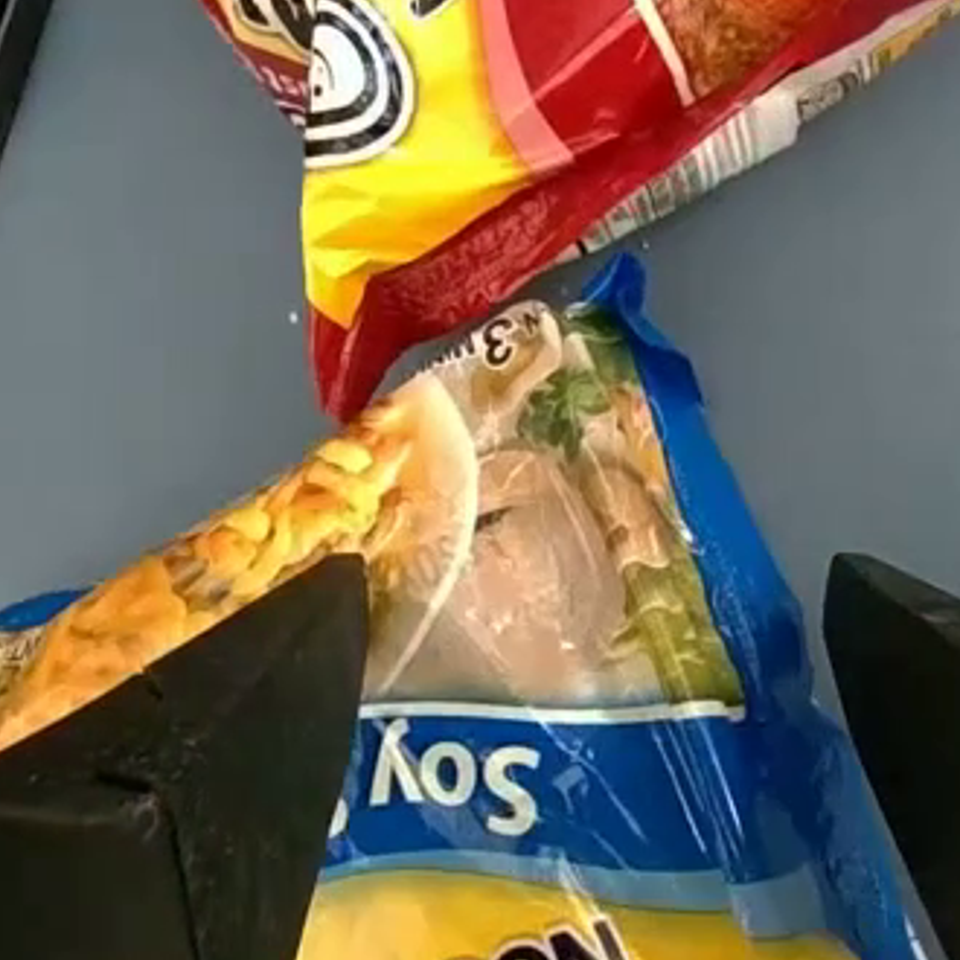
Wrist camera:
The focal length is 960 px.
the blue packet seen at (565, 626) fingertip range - 0.01 metres
